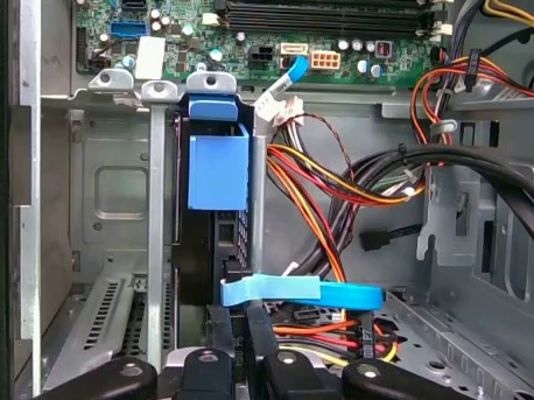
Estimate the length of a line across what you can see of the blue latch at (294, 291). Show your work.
True span ≈ 5.6 cm
Edges: (221, 289), (382, 295)
Span in pixels = sqrt((382 - 221)^2 + (295 - 289)^2) = 161 px
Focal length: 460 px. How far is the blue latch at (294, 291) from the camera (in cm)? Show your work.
Distance from the camera = focal length * true span / span in pixels = 460 * 5.6 / 161 = 16.0 cm
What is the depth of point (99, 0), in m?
0.29
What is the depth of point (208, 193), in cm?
16.1
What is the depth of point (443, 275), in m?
0.31
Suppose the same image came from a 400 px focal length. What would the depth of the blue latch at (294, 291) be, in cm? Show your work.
Distance from the camera = focal length * true span / span in pixels = 400 * 5.6 / 161 = 13.9 cm
